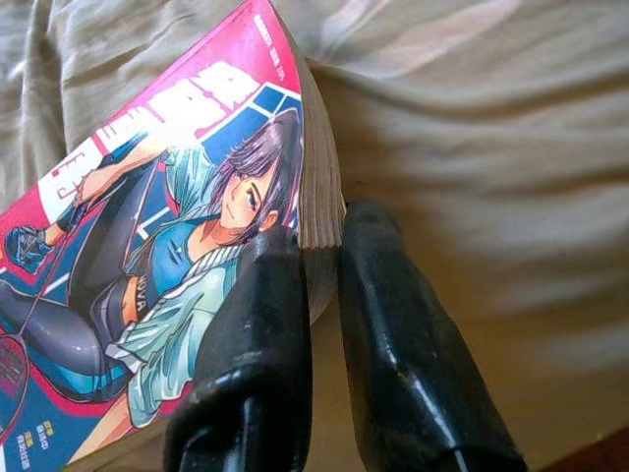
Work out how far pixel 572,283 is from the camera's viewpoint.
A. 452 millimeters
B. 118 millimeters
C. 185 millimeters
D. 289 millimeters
B
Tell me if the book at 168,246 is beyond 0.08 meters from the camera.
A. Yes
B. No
A
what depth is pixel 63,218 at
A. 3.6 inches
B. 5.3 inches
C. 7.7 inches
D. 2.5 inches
C
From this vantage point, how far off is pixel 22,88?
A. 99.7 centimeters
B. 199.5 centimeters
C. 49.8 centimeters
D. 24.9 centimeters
D
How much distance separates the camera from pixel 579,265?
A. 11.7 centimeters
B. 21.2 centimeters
A
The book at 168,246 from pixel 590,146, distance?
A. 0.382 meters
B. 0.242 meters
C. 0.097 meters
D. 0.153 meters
D
